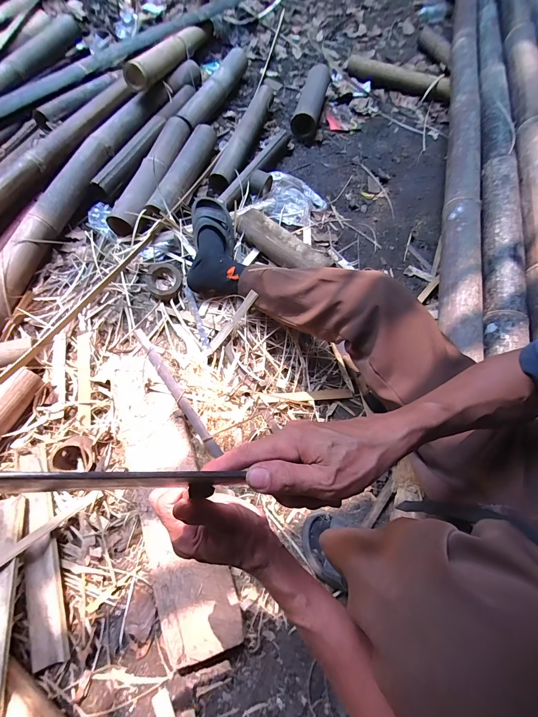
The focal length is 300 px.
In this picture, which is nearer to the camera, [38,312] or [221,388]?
[221,388]

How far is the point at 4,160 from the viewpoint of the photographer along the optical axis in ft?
2.748

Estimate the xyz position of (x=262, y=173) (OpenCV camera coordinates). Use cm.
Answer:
(-2.0, -54.5, 89.1)

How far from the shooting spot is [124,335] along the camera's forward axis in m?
0.726

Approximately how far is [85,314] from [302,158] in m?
0.852

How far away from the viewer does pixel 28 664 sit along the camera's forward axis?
0.491 meters

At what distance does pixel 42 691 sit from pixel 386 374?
0.735 metres

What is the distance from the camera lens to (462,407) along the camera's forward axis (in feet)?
0.924

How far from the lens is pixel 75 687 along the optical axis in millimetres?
482

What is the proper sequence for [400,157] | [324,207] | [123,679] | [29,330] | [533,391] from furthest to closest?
[400,157] → [324,207] → [29,330] → [123,679] → [533,391]

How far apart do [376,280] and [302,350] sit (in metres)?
0.275

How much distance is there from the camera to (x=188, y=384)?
24.80 inches

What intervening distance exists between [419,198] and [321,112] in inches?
19.99

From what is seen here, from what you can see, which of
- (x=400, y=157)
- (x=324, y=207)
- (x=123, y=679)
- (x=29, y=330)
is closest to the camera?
(x=123, y=679)

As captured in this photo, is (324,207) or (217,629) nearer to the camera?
(217,629)

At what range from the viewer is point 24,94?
0.880 meters

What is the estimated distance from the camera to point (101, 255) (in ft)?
2.538

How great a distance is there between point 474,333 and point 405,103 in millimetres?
1152

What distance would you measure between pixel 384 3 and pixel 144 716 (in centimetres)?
280.7

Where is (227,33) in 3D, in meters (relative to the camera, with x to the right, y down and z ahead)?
(-0.175, -1.372, 1.280)

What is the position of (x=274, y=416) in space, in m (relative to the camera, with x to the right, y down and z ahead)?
(0.013, 0.129, 0.675)

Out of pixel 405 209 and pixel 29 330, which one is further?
pixel 405 209

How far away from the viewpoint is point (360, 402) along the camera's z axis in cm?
70.3
